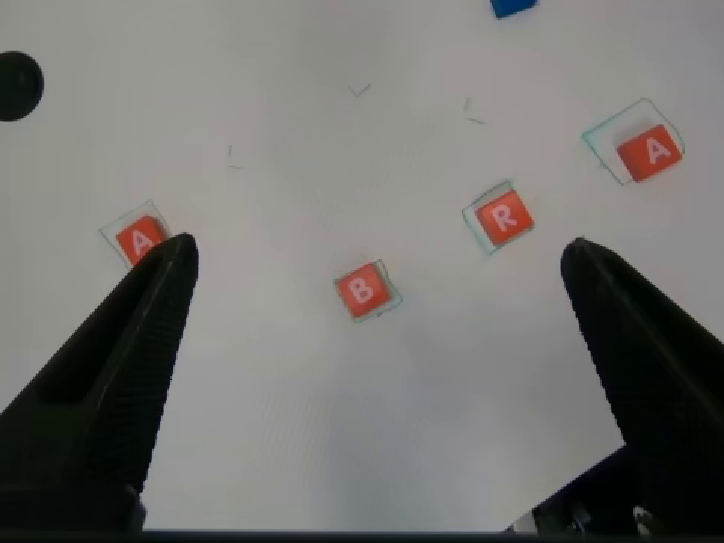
Q: Where along the depth axis is the surface at [64, 133], counting from the camera?
[A] 610 millimeters
[B] 379 millimeters
A: B
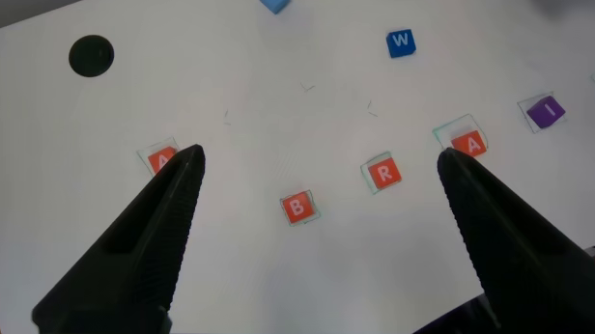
Q: Where along the depth axis is the surface at [349, 218], counting from the camera?
[A] 157 millimeters
[B] 387 millimeters
[C] 100 millimeters
[D] 246 millimeters
A: B
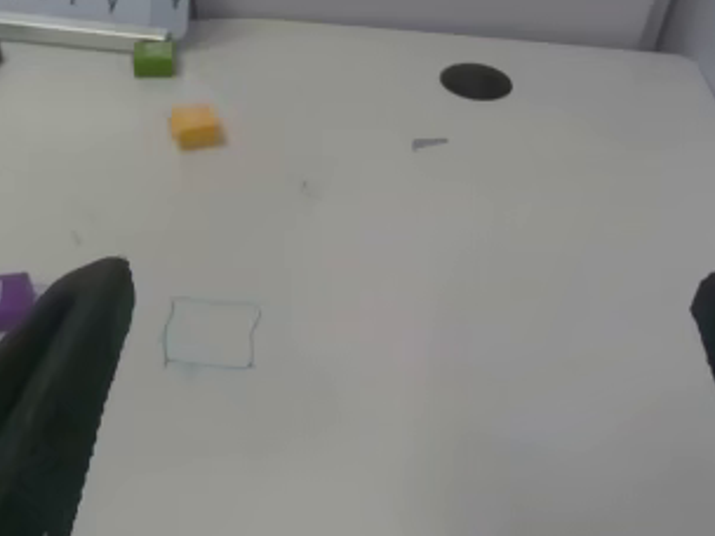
Q: Where along the depth axis is the surface at [466, 245], counting from the camera?
[A] 220 millimeters
[B] 482 millimeters
[C] 46 millimeters
[D] 101 millimeters
A: B
